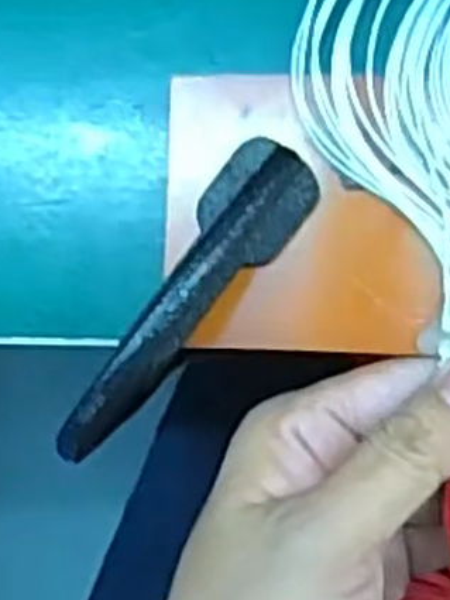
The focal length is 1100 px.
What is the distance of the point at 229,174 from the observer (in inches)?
11.24

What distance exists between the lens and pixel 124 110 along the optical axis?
306 millimetres

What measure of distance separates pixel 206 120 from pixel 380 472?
10.3 cm

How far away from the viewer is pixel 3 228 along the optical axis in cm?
30.9

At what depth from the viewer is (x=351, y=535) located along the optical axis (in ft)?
0.839

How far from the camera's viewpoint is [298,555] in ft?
0.830

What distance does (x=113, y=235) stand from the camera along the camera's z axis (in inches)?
12.03

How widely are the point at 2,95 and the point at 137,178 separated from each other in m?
0.047

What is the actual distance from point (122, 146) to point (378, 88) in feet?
0.238

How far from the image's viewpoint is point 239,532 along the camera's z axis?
10.47 inches

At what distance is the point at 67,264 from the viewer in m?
0.307

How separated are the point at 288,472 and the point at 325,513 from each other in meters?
0.024

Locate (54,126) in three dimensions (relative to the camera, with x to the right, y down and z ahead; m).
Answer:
(-0.048, -0.049, 0.309)

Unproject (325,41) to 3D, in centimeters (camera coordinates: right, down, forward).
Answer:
(2.6, -6.8, 28.9)

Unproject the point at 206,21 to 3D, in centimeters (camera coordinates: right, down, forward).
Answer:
(-0.5, -7.8, 30.6)

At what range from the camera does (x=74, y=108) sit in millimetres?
308

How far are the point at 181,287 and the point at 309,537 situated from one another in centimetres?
6.6
